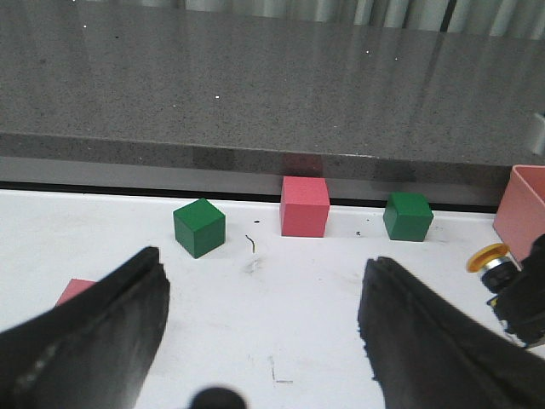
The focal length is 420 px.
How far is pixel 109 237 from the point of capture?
550mm

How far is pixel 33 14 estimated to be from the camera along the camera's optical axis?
3.098 ft

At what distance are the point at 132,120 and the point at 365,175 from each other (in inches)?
13.67

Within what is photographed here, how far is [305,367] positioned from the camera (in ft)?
1.382

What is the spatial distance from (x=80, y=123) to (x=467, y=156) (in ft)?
1.816

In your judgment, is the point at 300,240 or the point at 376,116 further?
the point at 376,116

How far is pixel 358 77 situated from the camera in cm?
81.1

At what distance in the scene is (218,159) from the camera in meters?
0.587

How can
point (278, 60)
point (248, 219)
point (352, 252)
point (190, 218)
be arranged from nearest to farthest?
1. point (190, 218)
2. point (352, 252)
3. point (248, 219)
4. point (278, 60)

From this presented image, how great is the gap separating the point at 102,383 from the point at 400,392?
0.063 m

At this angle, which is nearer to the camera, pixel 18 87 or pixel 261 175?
pixel 261 175

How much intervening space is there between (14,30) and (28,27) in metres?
0.030

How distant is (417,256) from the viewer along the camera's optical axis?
0.566 metres

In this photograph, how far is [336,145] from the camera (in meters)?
0.601

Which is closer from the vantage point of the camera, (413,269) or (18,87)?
(413,269)

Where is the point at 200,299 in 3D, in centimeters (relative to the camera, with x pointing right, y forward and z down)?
(-8.3, 48.1, 13.1)

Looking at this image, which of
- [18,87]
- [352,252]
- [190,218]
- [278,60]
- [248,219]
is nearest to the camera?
[190,218]

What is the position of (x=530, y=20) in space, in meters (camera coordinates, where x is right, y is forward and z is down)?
(0.674, 1.103, -0.434)

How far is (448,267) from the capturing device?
55.5 centimetres

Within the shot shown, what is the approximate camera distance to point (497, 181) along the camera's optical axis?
611 mm

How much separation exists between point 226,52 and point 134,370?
32.75 inches

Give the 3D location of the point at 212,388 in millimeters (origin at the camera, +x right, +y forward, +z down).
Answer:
(-57, 398, 191)

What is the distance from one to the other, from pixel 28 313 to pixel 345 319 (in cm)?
34.5
